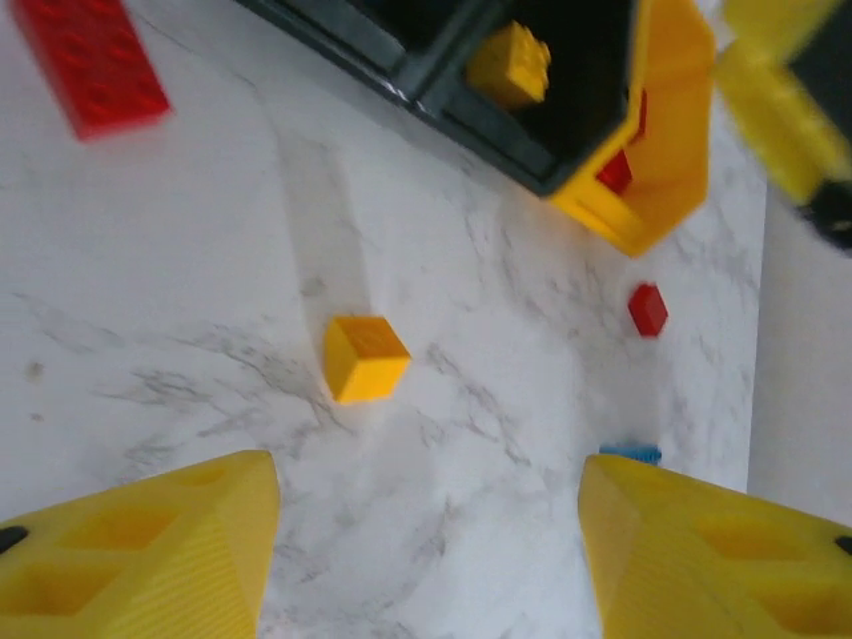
Operator: If the photo were rotated 180 degrees, would the yellow lego cube seen at column 362, row 358 be to the left or right of the long red brick seen at column 92, row 60? Return JSON.
Robot: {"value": "left"}
Operator: If the picture were rotated 270 degrees clockwise, would the long red brick seen at column 92, row 60 appear above or below the yellow lego cube seen at column 362, row 358? Return JSON.
Robot: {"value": "below"}
